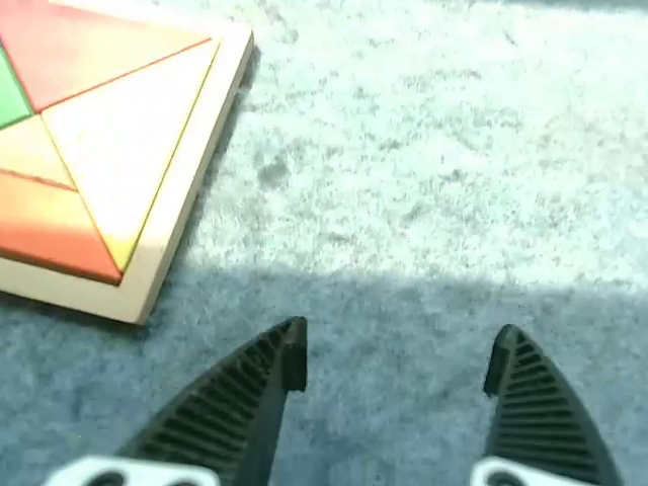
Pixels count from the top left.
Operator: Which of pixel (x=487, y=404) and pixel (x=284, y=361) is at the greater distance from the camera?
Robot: It's pixel (x=487, y=404).
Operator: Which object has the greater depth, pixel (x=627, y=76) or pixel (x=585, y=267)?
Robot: Pixel (x=627, y=76) sits farther back.
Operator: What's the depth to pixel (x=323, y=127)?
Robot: Roughly 0.173 m.
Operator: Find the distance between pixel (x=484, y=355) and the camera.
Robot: Estimated at 0.149 m.
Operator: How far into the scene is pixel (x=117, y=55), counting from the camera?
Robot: Somewhere near 0.167 m.
